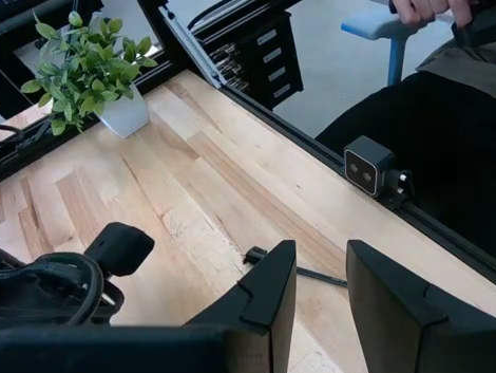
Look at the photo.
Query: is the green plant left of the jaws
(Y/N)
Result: Y.
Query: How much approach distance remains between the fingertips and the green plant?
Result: 13.7 in.
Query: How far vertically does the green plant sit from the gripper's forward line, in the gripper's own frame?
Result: Up 1.6 in.
